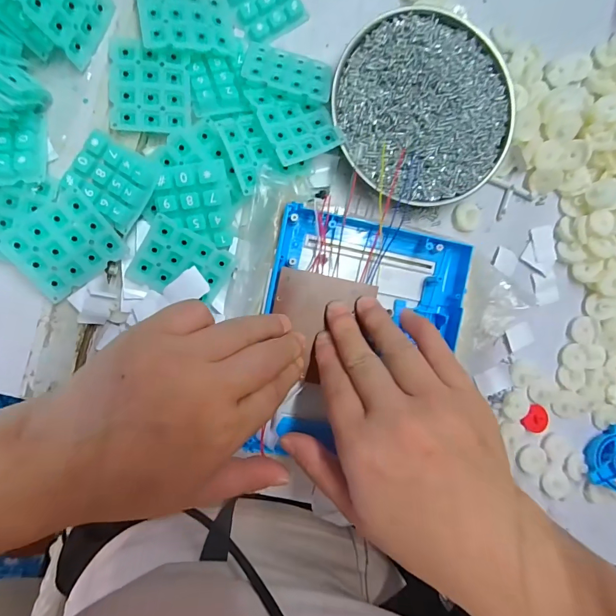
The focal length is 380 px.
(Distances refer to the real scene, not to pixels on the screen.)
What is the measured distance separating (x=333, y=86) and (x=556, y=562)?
0.301 metres

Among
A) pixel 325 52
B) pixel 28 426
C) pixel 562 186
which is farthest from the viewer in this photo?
pixel 562 186

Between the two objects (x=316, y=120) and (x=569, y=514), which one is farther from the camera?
(x=569, y=514)

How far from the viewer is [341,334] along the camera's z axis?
238mm

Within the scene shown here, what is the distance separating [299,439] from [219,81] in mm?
239

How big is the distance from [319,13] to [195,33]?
0.101 meters

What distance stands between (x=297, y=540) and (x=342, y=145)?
0.318 meters

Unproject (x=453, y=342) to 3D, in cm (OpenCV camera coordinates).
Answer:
(10.0, 2.4, 26.4)

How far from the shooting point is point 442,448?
0.177 metres

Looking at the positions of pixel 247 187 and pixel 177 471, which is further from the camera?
pixel 247 187

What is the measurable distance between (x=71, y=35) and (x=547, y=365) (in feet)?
1.386

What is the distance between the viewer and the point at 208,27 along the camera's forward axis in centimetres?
25.2

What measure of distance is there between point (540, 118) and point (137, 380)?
0.338 meters

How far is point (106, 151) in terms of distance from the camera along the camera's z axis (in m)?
0.245

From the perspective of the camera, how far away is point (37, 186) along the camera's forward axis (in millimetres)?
238

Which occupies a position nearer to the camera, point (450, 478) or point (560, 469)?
point (450, 478)

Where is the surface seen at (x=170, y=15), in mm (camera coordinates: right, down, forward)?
(-88, -189, 243)

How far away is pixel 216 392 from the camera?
0.177 metres

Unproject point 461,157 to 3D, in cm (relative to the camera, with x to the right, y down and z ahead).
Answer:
(11.0, -10.8, 27.6)

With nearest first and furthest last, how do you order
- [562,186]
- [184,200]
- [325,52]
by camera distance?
1. [184,200]
2. [325,52]
3. [562,186]

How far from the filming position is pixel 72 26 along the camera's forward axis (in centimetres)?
23.1

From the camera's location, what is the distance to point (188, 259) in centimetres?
25.9

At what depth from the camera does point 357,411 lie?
202mm
